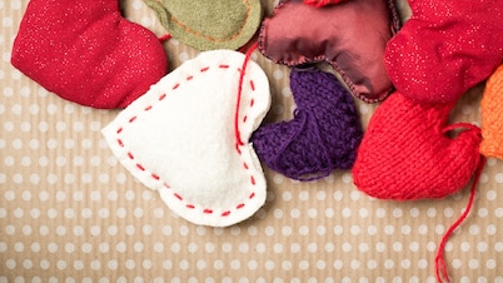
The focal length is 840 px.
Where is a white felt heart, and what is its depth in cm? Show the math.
Pixel: (198, 138)
Edge pixels: (190, 221), (208, 51)
Size in the image = sqrt((208 - 190)^2 + (221 - 51)^2) = 171 px
True size: about 9.5 cm
Depth = focal length * true size / size in the image = 840 * 9.5 / 171 = 46.7 cm
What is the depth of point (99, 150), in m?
0.49
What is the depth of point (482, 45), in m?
0.45
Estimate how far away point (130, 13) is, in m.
0.48
